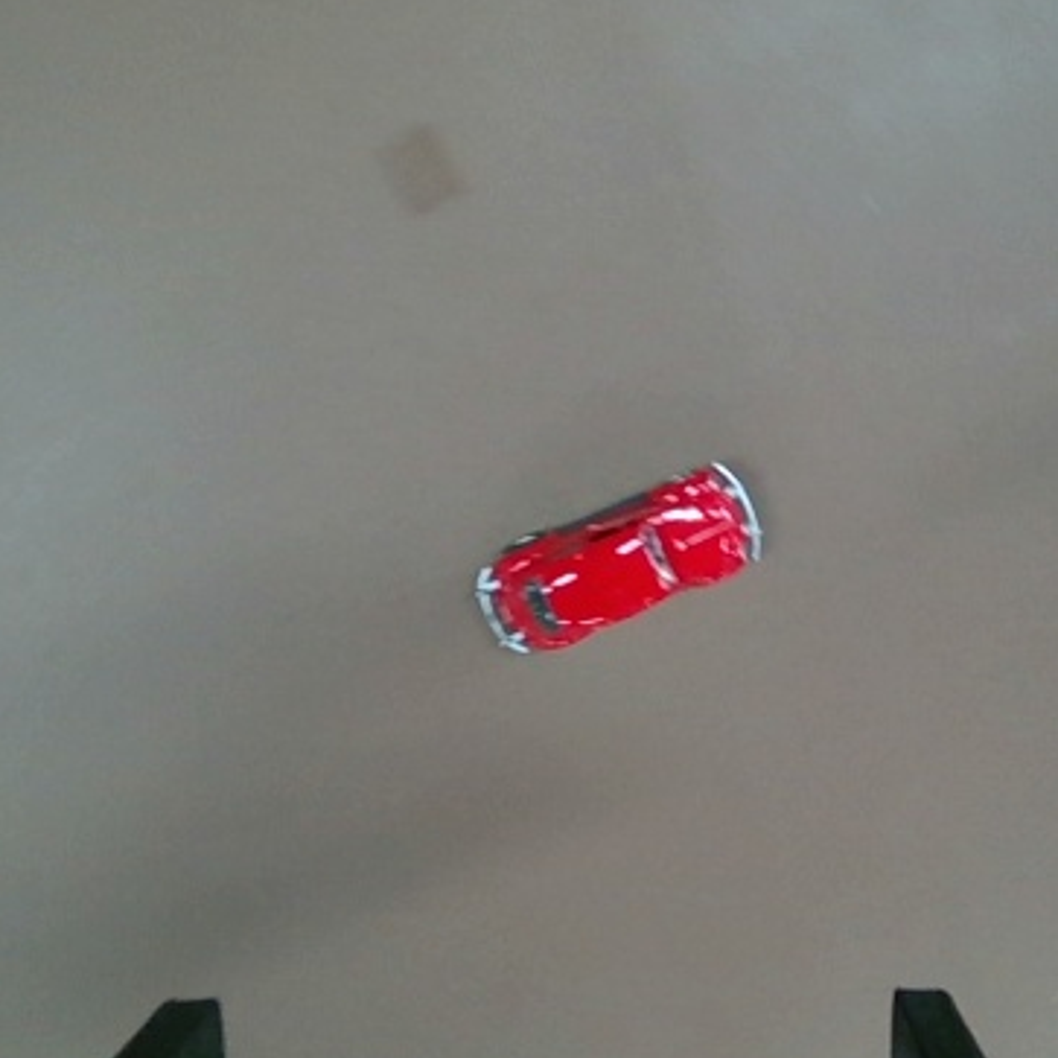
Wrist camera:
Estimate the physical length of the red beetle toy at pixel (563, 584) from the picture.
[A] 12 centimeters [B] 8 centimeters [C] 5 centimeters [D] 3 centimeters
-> [A] 12 centimeters
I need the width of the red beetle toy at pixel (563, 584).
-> 4 centimeters
